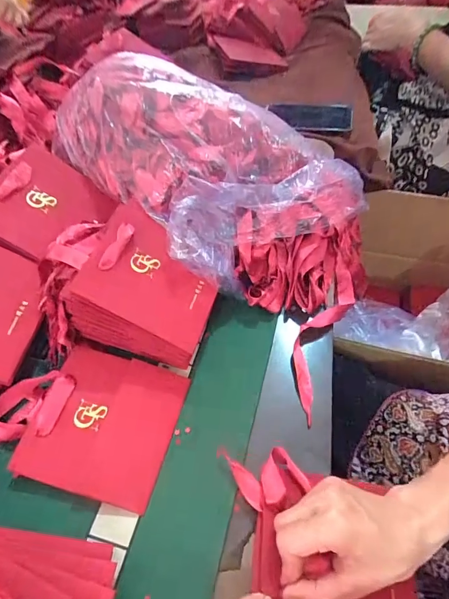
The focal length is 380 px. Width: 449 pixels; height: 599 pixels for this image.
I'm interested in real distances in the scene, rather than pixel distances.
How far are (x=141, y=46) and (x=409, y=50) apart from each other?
643 millimetres

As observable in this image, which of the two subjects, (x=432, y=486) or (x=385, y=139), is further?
(x=385, y=139)

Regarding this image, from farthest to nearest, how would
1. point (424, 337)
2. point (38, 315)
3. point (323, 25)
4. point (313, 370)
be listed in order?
point (323, 25) > point (424, 337) > point (313, 370) > point (38, 315)

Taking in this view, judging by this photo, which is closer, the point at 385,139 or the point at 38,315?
the point at 38,315

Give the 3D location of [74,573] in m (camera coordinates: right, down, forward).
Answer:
(-0.125, 0.227, 0.314)

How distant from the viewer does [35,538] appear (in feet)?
1.105

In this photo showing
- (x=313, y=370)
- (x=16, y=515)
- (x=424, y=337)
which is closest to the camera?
(x=16, y=515)

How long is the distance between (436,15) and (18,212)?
1.140m

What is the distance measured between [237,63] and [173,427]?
765mm

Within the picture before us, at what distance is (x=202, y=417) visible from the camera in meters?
0.406

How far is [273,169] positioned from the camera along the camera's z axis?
458 mm

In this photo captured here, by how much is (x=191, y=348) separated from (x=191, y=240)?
0.125m

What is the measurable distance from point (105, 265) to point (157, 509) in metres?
0.243

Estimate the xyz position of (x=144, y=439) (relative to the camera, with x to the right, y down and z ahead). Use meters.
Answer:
(-0.084, 0.146, 0.394)

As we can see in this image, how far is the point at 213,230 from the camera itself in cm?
44.0

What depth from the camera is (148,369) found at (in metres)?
0.429

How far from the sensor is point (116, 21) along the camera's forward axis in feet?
3.388

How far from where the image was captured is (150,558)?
1.130 feet

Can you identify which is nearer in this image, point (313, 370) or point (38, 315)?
point (38, 315)

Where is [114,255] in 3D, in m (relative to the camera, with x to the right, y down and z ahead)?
(-0.114, -0.046, 0.391)

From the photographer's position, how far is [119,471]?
14.65 inches

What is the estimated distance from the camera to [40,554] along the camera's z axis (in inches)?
12.69

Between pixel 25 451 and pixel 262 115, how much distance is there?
1.501ft
